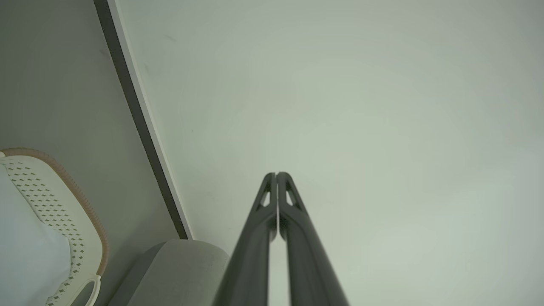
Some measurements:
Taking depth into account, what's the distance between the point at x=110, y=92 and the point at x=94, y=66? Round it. Around 8 centimetres.
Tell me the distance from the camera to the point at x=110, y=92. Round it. Around 59 centimetres.
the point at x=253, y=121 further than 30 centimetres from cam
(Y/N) Y.
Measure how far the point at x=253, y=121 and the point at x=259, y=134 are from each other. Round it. Around 5 centimetres.
